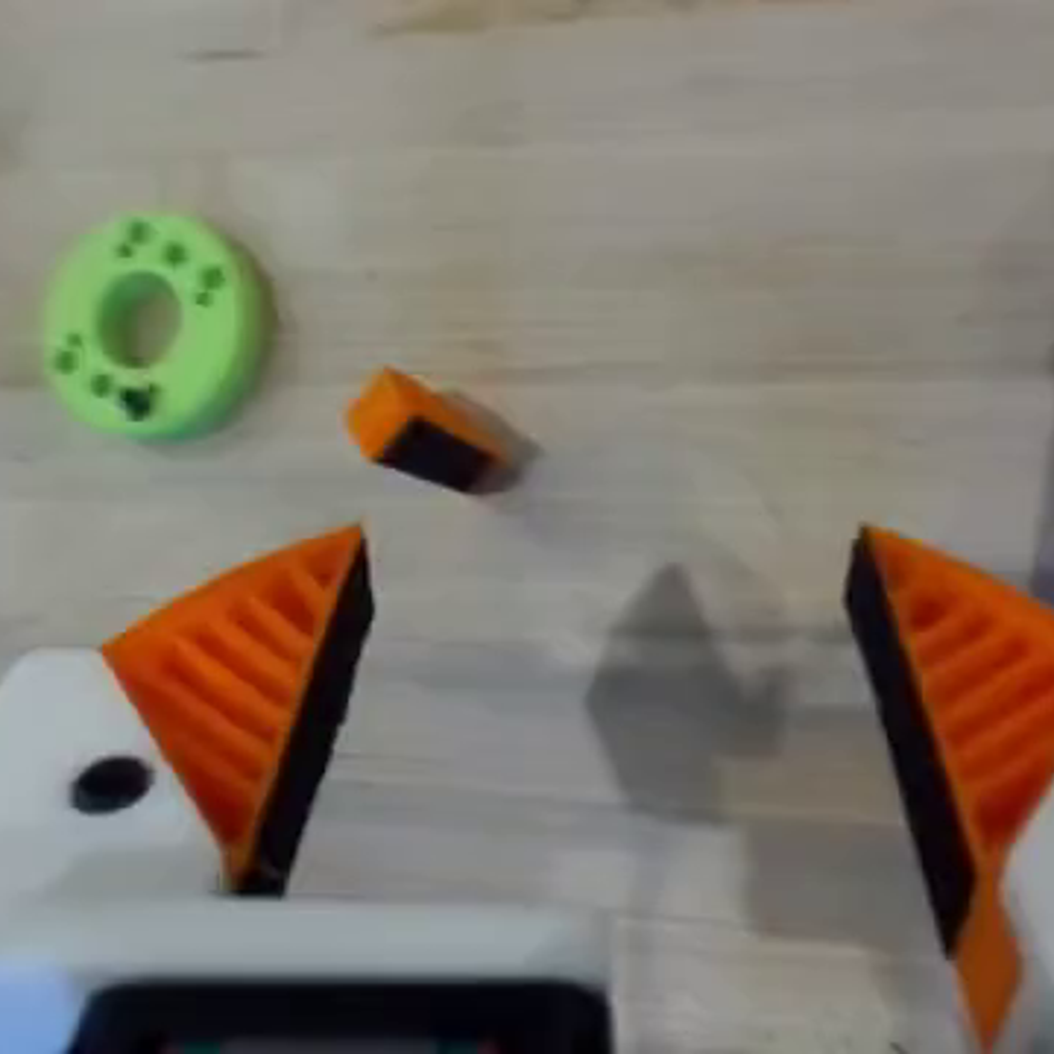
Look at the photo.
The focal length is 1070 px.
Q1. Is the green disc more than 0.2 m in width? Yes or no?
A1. No

